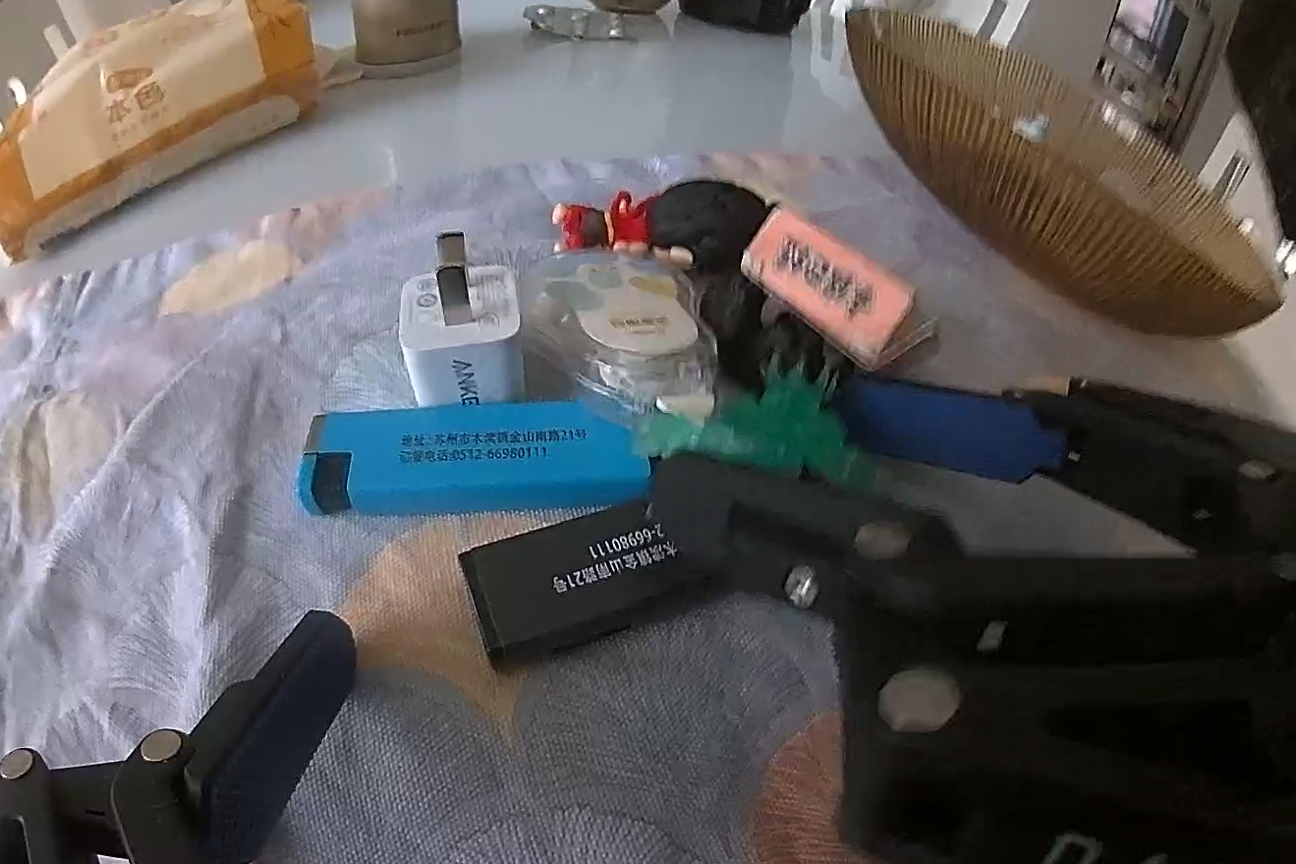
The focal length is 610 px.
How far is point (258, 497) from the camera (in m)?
0.129
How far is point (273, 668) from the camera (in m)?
0.083
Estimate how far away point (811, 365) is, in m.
0.134
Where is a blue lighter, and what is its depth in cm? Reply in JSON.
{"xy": [447, 459], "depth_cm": 12.7}
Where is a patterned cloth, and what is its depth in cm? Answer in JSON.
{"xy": [594, 854], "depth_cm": 9.1}
